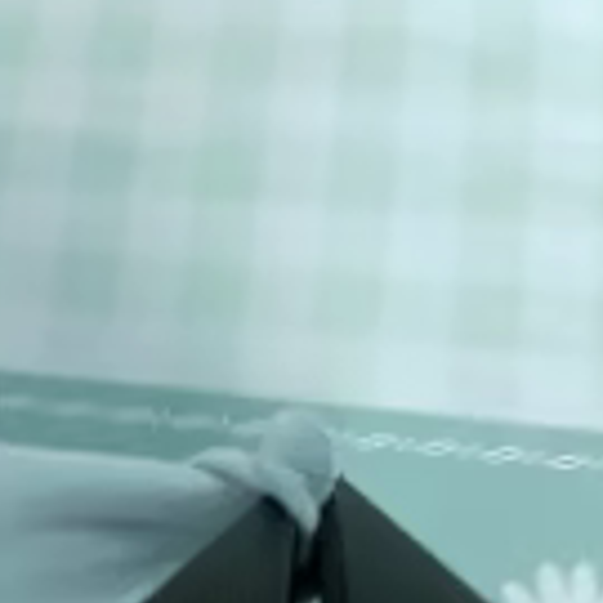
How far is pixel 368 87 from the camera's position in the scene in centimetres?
64.1

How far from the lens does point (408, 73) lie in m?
0.641

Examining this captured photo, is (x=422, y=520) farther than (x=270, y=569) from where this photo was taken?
Yes

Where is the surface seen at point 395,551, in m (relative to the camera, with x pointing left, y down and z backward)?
(-0.014, 0.039, -0.157)

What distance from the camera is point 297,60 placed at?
2.136 feet

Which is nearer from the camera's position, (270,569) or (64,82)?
(270,569)

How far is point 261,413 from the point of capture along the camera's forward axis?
0.593m

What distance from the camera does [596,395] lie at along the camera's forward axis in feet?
1.876

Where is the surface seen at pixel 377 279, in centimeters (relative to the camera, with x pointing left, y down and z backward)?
(-4.5, -1.3, -60.6)

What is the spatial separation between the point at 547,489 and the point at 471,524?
4.6cm

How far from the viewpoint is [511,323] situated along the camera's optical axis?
1.932 feet

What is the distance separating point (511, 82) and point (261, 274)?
0.195 metres

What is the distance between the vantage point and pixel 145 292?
2.039ft

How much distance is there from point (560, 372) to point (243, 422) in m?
0.183

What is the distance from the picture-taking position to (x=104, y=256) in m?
0.631

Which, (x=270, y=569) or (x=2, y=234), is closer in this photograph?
(x=270, y=569)

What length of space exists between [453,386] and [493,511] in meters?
0.073

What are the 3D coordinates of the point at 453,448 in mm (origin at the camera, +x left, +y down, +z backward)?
(-85, 83, -573)

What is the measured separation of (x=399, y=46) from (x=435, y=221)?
0.390ft

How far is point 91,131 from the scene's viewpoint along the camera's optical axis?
2.145 ft

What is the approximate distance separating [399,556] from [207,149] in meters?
0.509
